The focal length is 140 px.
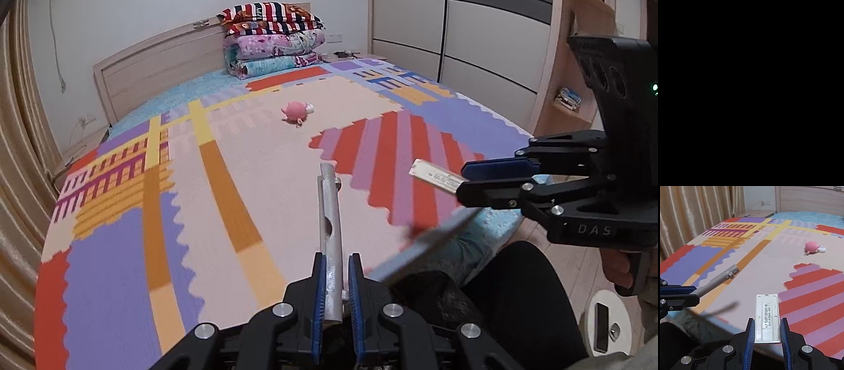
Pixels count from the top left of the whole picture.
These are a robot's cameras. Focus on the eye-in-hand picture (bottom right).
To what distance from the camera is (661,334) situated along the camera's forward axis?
14.99 inches

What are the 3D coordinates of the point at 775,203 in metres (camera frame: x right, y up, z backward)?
(0.338, 1.192, -1.942)

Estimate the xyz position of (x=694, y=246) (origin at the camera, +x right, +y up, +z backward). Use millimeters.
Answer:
(-208, 117, -459)

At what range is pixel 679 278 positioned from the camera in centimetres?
31.6

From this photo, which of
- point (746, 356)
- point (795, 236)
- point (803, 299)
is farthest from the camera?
point (795, 236)

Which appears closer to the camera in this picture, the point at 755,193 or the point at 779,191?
the point at 779,191

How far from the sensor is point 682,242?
1.403m

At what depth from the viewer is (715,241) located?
45.1cm

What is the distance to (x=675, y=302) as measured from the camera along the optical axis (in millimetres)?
146

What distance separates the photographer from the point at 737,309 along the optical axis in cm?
21.2

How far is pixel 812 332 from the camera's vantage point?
0.522ft

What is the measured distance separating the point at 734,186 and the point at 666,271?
1907 millimetres

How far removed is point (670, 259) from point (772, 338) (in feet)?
1.479

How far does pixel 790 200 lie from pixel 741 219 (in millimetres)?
1572

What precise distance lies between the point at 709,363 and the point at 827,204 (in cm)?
207.4

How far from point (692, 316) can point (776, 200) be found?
7.037ft

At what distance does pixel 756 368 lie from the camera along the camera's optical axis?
0.707ft

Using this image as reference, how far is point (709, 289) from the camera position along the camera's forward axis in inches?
7.06

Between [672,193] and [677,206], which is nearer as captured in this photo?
[672,193]

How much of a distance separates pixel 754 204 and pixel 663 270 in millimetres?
2179

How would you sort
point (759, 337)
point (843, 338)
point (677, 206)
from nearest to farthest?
point (759, 337), point (843, 338), point (677, 206)

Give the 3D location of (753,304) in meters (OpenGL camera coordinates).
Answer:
(0.002, -0.042, -0.216)
